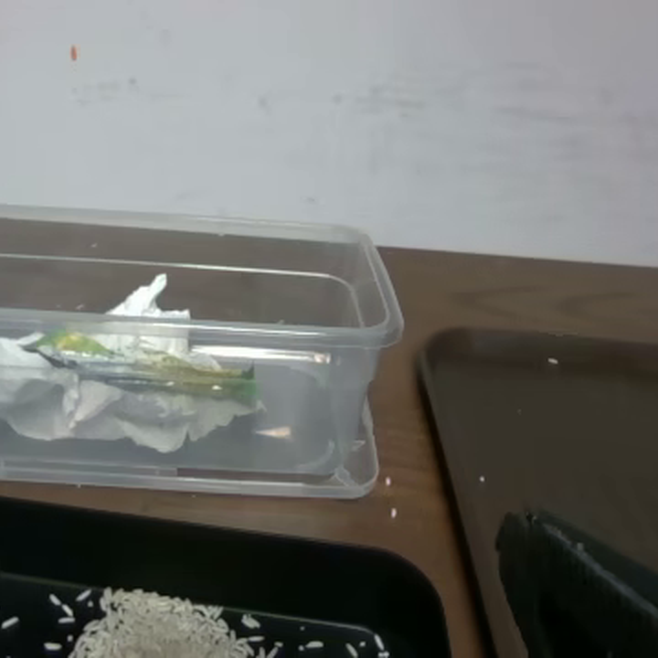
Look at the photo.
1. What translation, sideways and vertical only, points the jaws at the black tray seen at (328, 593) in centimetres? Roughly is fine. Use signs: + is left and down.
(-3, 14)
